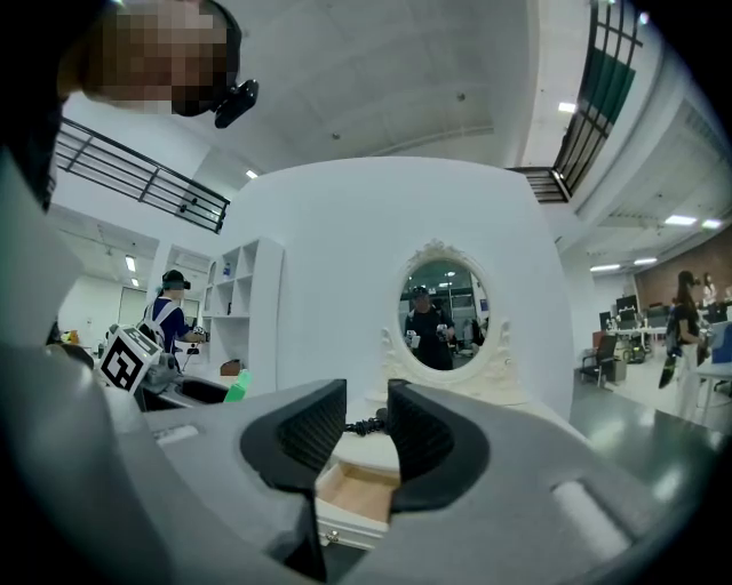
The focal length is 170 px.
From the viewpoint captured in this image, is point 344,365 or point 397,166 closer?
point 344,365

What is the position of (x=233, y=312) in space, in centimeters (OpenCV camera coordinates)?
(-110.2, 17.5, 120.7)

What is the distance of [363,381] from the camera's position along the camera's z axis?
0.909 metres

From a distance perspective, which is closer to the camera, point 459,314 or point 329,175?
point 459,314

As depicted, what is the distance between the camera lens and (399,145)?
410.9 cm

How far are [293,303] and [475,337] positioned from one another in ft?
3.979

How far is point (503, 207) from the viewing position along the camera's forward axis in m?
0.762

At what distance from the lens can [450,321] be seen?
0.812 meters

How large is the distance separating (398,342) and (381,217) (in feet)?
2.551

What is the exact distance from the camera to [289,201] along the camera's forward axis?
1.614 meters

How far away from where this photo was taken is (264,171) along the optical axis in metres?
4.178

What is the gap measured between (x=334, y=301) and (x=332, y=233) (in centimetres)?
51.3

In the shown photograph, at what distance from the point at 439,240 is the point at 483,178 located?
55.4 cm

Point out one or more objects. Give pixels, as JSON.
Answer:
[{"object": "drawer", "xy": [360, 489]}]

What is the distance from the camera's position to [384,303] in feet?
3.111

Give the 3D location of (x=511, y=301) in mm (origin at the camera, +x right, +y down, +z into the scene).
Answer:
(674, 46, 672)

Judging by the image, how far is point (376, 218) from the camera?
3.571ft

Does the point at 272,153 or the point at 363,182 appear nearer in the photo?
the point at 363,182
